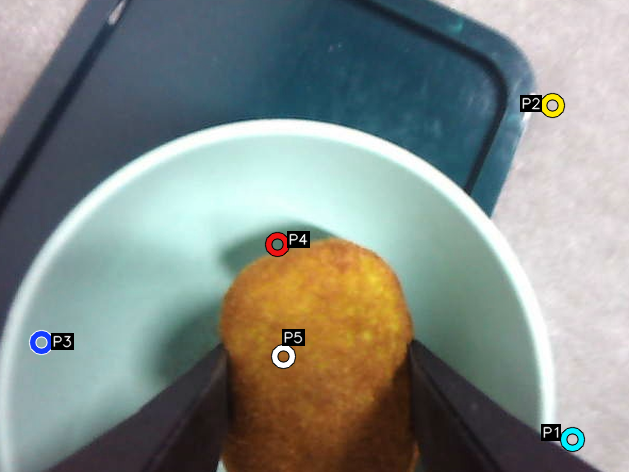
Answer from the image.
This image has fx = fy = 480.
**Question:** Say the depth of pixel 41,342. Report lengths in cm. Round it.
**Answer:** 11 centimeters

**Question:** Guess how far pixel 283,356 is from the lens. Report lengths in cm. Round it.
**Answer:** 11 centimeters

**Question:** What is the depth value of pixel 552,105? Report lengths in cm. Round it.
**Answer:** 19 centimeters

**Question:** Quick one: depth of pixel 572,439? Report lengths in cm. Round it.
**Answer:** 17 centimeters

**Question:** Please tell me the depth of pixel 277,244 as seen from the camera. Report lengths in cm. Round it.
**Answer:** 16 centimeters

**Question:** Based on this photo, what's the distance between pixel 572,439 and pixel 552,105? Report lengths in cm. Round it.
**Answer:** 13 centimeters

